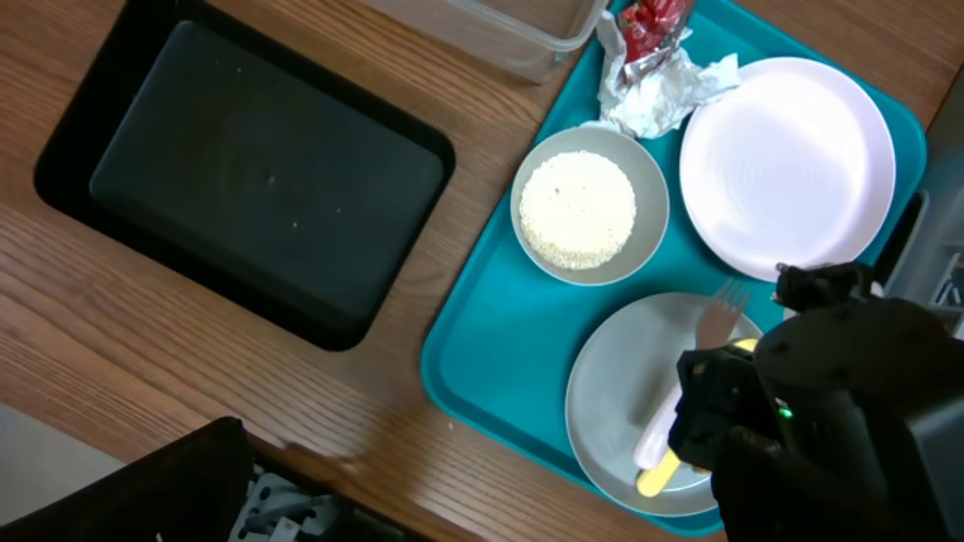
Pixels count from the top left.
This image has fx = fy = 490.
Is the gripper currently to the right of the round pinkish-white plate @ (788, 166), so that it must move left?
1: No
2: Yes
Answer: 1
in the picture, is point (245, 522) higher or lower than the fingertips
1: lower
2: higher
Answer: 1
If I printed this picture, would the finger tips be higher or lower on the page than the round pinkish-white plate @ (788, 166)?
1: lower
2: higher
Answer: 1
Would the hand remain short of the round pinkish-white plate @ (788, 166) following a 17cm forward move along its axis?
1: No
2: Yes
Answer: 2
